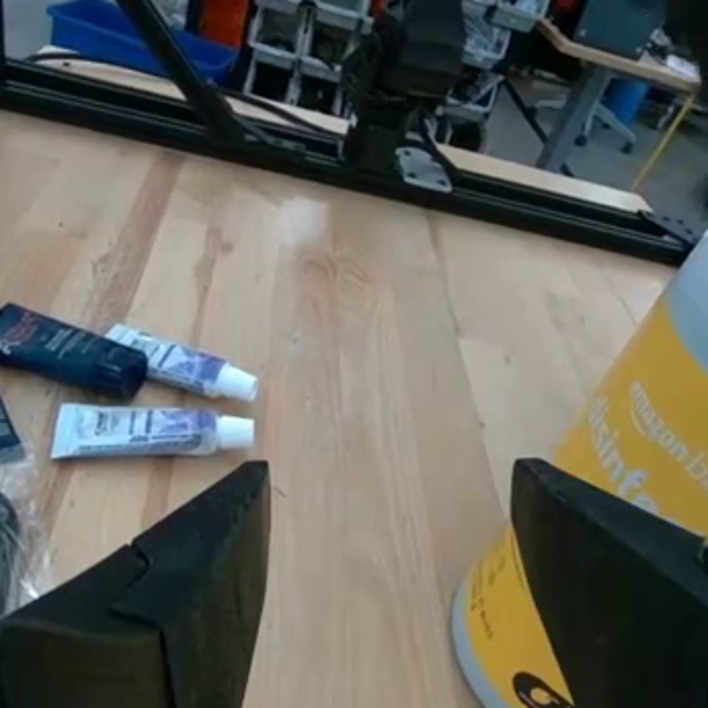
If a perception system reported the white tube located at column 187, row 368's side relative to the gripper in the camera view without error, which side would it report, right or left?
left
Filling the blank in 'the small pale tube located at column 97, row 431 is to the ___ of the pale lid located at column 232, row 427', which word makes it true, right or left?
left
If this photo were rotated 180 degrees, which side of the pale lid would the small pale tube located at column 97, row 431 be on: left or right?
right
